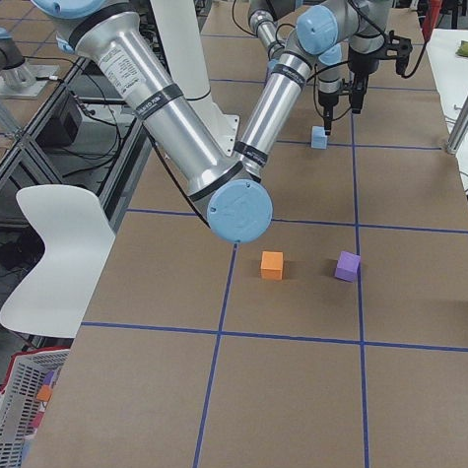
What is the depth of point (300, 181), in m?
1.35
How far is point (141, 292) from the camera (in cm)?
108.9
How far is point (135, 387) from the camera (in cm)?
93.7
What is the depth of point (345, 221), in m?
1.25
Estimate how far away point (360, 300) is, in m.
1.08
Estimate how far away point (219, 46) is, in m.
1.88
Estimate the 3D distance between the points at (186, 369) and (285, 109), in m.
0.70
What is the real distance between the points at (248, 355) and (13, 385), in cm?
127.0
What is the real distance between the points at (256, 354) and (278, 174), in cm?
66.8
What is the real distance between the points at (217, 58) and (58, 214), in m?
1.04
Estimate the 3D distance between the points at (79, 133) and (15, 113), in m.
1.00
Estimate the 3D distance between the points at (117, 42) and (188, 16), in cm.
62.2
